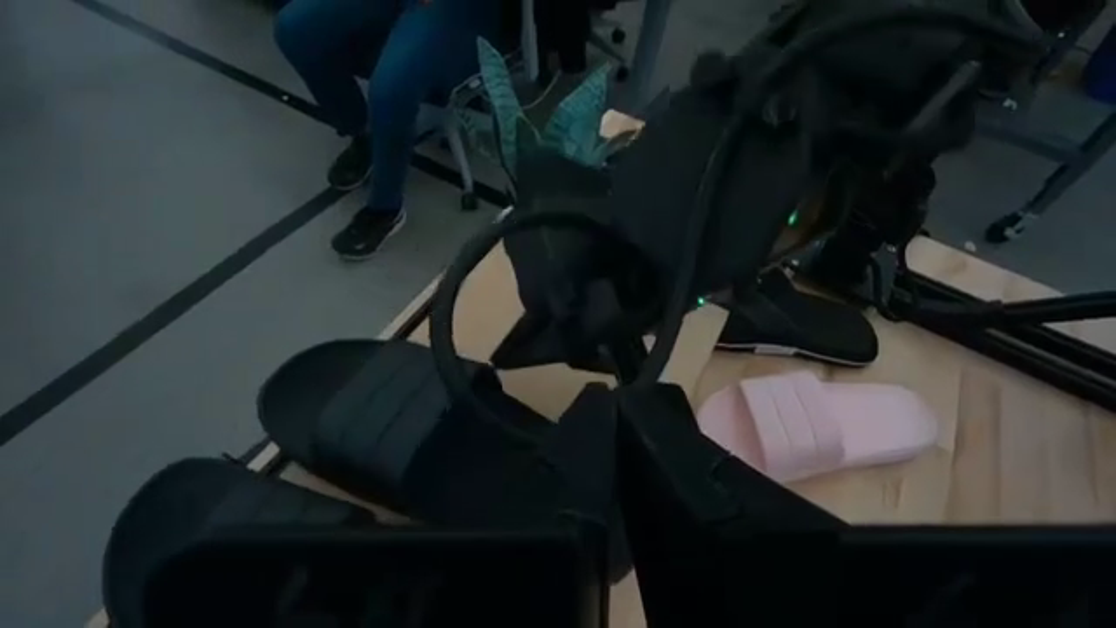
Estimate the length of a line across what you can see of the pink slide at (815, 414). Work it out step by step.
Physical span ≈ 9.0 cm
Edges: (809, 373), (825, 471)
Span in pixels = √((825 − 809)² + (471 − 373)²) = 99 px
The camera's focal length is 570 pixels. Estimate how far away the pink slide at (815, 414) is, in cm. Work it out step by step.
Distance = focal length × physical span / span in pixels = 570 × 9.0 / 99 = 51.8 cm
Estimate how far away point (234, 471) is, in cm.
30.1
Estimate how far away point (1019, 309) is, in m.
0.620
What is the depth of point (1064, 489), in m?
0.572
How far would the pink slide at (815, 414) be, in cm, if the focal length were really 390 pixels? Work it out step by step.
Distance = focal length × physical span / span in pixels = 390 × 9.0 / 99 = 35.5 cm
